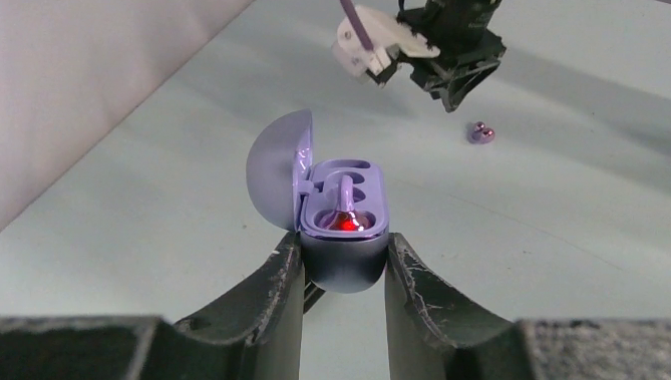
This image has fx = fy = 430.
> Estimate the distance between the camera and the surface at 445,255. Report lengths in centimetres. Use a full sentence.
From where the picture was taken, the surface at 445,255 is about 43.1 cm away.
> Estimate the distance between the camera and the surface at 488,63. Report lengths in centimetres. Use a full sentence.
From where the picture was taken, the surface at 488,63 is about 39.7 cm away.
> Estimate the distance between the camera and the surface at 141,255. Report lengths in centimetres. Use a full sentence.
From where the picture was taken, the surface at 141,255 is about 47.4 cm away.
